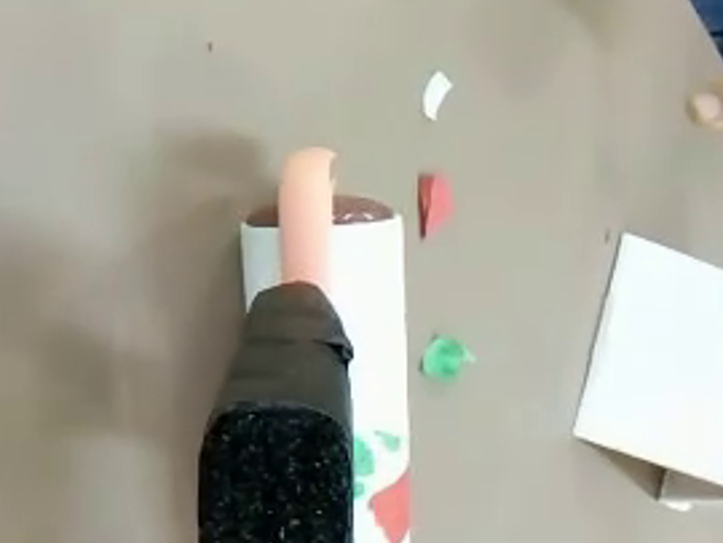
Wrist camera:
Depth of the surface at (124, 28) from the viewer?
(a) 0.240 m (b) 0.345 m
(a)
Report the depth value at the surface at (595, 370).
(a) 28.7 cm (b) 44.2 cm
(b)
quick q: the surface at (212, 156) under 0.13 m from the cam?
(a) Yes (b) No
(b)
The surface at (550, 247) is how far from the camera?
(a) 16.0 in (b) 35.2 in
(a)
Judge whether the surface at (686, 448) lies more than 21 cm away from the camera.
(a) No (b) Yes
(b)
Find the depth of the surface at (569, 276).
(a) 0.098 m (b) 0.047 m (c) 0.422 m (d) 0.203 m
(c)
